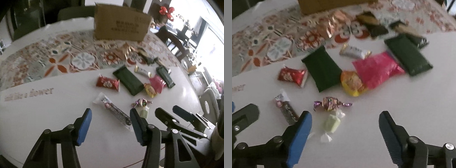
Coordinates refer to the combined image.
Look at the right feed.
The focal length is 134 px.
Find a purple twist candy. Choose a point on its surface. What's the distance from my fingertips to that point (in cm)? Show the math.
Where the fingertips would meet: at (346, 114), depth ≈ 12.9 cm
Purple twist candy: at (331, 103), depth ≈ 18.7 cm
Forward = object depth − fingertip depth = 18.7 − 12.9 = 5.8 cm
Right of the fingertips ≈ -2.1 cm
Down from the fingertips ≈ 0.0 cm
Straight-line distance = √(forward² + right² + down²) = √(5.8² + (-2.1)² + 0.0²) = 6.2 cm
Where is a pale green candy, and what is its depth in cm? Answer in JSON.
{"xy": [331, 123], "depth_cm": 17.9}
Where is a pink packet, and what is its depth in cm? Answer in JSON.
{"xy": [377, 68], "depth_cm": 19.5}
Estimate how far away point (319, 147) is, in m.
0.168
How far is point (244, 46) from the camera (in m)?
0.349
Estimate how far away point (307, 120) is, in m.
0.103
